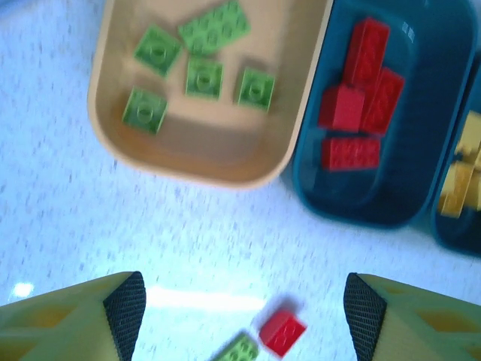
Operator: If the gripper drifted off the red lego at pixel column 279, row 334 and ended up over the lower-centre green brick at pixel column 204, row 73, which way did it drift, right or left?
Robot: left
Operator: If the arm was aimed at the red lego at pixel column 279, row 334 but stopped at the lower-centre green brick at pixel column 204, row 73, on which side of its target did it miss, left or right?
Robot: left
